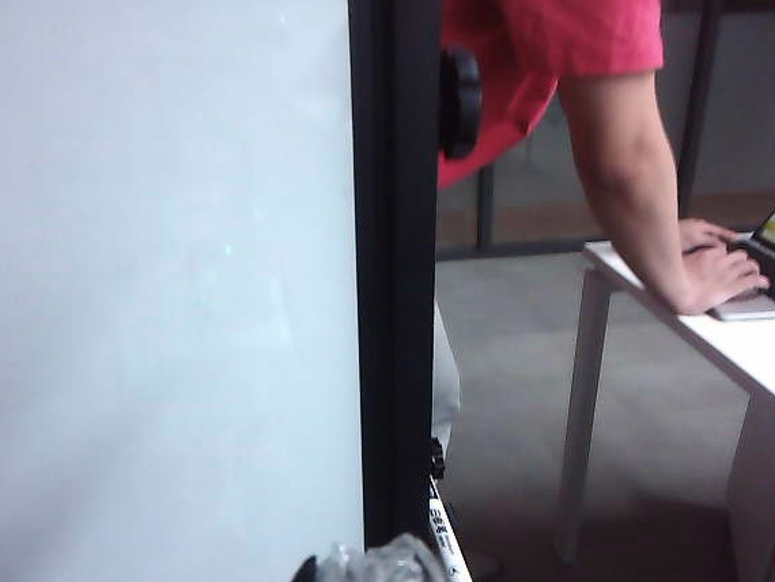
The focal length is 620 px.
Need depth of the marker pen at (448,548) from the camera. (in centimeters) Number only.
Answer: 35.8
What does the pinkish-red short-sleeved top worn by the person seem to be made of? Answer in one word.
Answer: Fabric
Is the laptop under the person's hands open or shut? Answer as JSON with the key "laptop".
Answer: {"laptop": "open"}
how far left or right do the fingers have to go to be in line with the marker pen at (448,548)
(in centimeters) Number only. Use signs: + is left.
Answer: -4.2
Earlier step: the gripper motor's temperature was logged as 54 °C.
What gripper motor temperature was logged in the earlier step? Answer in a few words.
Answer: 54 °C
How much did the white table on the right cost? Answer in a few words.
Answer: Can't tell from the photo
